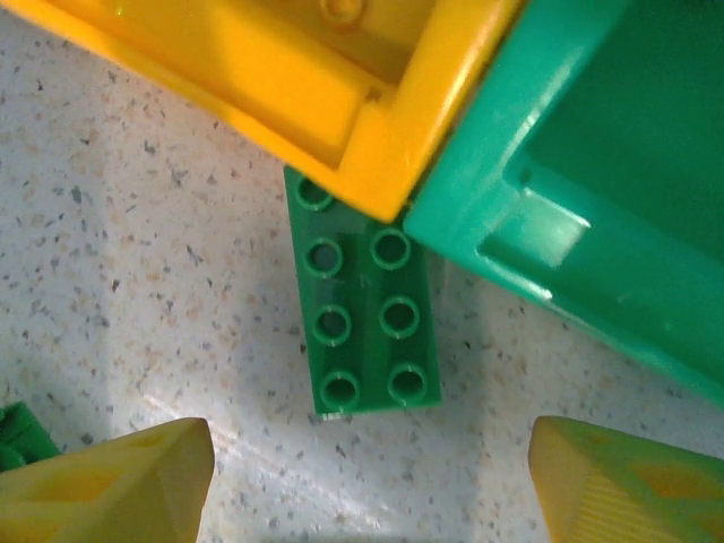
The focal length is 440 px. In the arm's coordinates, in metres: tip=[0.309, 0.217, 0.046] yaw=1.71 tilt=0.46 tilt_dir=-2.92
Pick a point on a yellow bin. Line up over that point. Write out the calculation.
Yellow bin: at (351, 87)
Where the gripper would land: (372, 417)
Gap right in the image ≈ -0.001 m
Gap up in the image ≈ 0.069 m
Image right, in the arm's axes = (cos(yaw), sin(yaw)) = (cos(1.71), sin(1.71)) = (-0.139, 0.990)
Image up, in the arm's axes = (-sin(yaw), cos(yaw)) = (-0.990, -0.139)
Move = gap right × image right + gap up × image up = -0.001 × (-0.139, 0.990) + 0.069 × (-0.990, -0.139) = (-0.068, -0.011) m
Goal = tip + move = (0.309, 0.217) + (-0.068, -0.011) = (0.241, 0.206) m
Distance to move = √((-0.068)² + (-0.011)²) = 0.069 m
Lined up to begin with (within 0.02 m)? 0.069 ≥ 0.02, so no
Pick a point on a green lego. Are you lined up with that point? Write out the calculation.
Green lego: at (360, 270)
Where the gripper would land: (372, 417)
Gap right in the image ≈ -0.002 m
Gap up in the image ≈ 0.036 m
Image right, in the arm's axes = (cos(yaw), sin(yaw)) = (cos(1.71), sin(1.71)) = (-0.139, 0.990)
Image up, in the arm's axes = (-sin(yaw), cos(yaw)) = (-0.990, -0.139)
Move = gap right × image right + gap up × image up = -0.002 × (-0.139, 0.990) + 0.036 × (-0.990, -0.139) = (-0.035, -0.007) m
Goal = tip + move = (0.309, 0.217) + (-0.035, -0.007) = (0.274, 0.210) m
Distance to move = √((-0.035)² + (-0.007)²) = 0.036 m
Lined up (within 0.02 m)? 0.036 ≥ 0.02, so no
